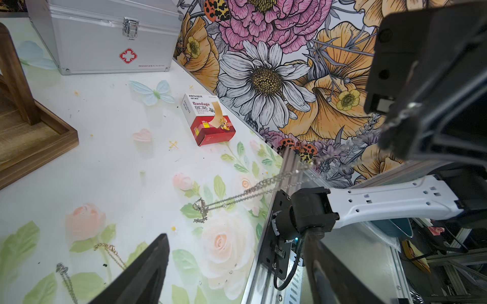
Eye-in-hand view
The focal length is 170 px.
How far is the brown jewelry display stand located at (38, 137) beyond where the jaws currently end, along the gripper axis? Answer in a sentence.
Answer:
Measured along the approach axis, the fingertips are short of the brown jewelry display stand located at (38, 137) by 7.6 inches.
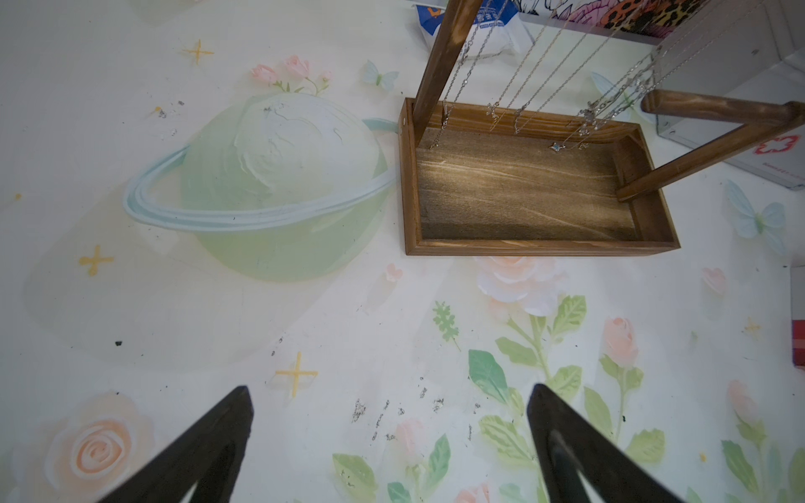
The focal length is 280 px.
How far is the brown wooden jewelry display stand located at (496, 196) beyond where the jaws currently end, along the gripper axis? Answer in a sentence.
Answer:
Measured along the approach axis, the fingertips are short of the brown wooden jewelry display stand located at (496, 196) by 9.8 inches.
